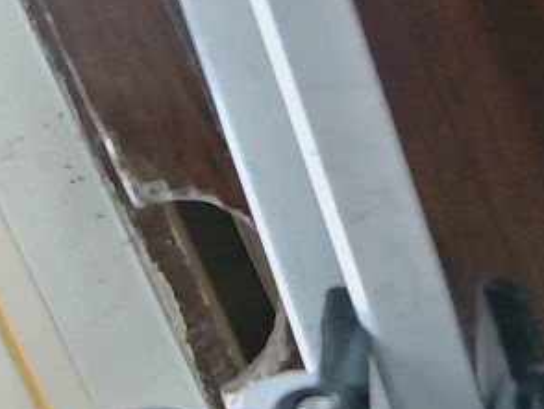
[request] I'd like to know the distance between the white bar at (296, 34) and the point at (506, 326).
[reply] 2.2 in
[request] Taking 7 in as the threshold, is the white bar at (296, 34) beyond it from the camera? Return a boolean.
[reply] False
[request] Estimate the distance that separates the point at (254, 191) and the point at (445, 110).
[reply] 4.3 in
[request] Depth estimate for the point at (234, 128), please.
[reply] 6.2 in
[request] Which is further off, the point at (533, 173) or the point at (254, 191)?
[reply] The point at (533, 173)
